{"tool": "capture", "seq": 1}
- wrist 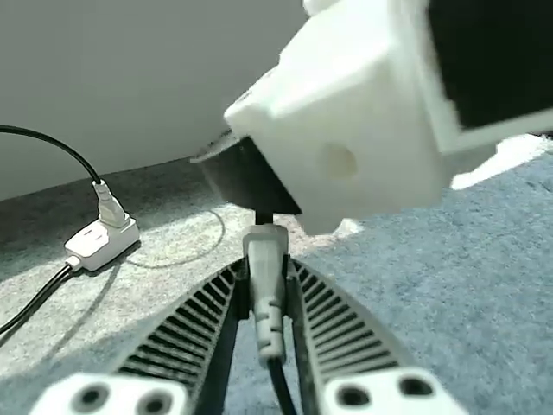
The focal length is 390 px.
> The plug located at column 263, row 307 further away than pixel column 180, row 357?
yes
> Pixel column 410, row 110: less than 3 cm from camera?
no
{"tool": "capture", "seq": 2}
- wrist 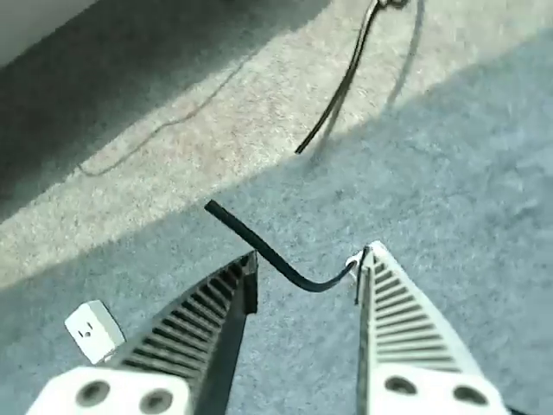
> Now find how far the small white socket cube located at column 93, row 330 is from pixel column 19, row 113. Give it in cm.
approx. 22.5 cm
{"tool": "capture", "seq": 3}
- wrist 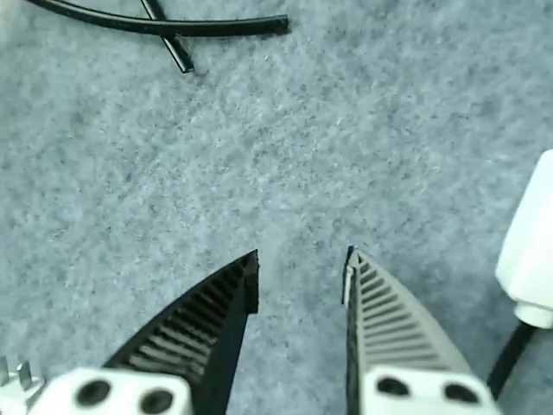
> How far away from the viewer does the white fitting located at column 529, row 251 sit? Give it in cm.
approx. 12.1 cm
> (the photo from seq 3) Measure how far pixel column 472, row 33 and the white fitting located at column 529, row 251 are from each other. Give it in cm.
approx. 7.1 cm
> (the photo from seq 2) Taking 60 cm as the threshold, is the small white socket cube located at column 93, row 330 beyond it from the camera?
no
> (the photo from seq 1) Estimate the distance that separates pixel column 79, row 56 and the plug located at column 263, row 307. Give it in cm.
approx. 33.6 cm
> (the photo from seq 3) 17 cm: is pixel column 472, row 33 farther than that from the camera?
no
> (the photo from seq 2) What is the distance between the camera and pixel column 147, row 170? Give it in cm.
approx. 34.5 cm
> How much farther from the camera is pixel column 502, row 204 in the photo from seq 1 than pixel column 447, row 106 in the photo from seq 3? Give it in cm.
26.2 cm
